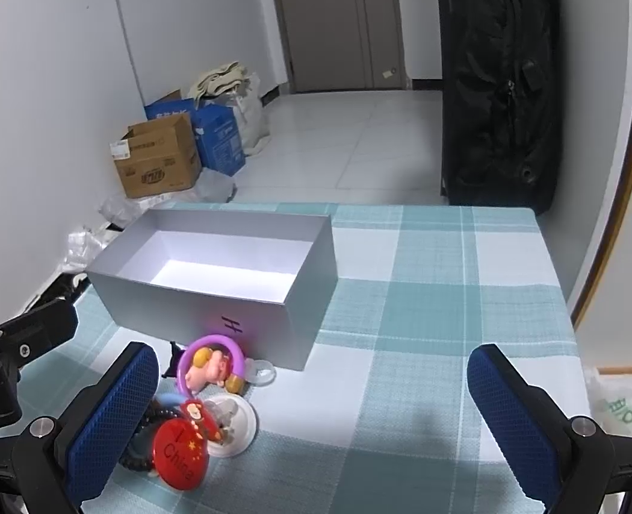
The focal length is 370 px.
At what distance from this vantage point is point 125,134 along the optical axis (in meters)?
1.20

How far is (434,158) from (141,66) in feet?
4.09

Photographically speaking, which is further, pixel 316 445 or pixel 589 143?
pixel 589 143

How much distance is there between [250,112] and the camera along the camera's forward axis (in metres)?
1.57

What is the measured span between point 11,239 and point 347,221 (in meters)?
1.01

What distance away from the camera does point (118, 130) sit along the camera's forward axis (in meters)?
1.17

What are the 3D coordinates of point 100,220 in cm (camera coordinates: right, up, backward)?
(-76.1, 11.9, -114.7)

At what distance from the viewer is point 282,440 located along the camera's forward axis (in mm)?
200

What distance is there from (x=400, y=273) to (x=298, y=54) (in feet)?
8.18

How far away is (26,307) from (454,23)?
1261mm

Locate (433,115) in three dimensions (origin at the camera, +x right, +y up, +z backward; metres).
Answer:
(0.634, 0.753, -1.819)

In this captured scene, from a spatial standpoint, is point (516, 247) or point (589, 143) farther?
point (589, 143)

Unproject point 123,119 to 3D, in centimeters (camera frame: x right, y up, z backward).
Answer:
(-72.3, 50.8, -118.7)

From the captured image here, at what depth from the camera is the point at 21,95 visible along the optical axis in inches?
29.55

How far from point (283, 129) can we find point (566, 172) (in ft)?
5.46

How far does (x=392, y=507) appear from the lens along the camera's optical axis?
0.516ft

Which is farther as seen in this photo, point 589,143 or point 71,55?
point 71,55

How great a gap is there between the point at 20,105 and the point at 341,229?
105.1 cm

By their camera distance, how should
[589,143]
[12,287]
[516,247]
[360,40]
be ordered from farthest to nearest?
[360,40]
[12,287]
[589,143]
[516,247]

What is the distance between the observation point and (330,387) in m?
0.23

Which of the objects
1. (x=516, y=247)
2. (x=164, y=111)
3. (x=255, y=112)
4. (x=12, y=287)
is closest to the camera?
(x=516, y=247)

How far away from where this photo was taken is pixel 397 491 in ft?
0.54

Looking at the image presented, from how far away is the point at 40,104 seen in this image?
0.82 metres
